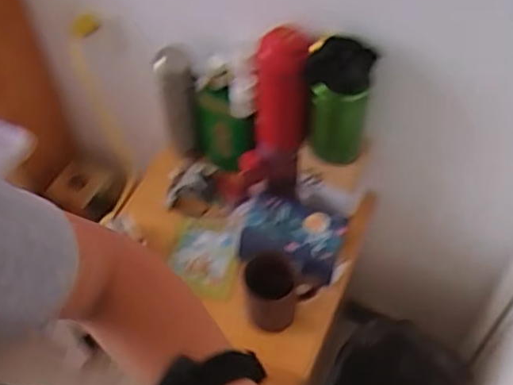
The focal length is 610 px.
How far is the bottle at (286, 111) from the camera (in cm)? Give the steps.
Opposite edges: (284, 25), (273, 194)
Actual size ≈ 26.8 cm
Apparent size = √((284 - 273)² + (194 - 25)²) = 169 px
Depth = focal length · actual size / apparent size = 610 · 26.8 / 169 = 96.7 cm
